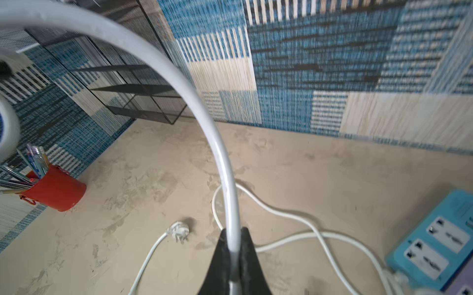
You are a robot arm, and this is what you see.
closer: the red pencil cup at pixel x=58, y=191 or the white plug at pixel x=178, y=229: The white plug
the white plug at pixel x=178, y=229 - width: 4.1 centimeters
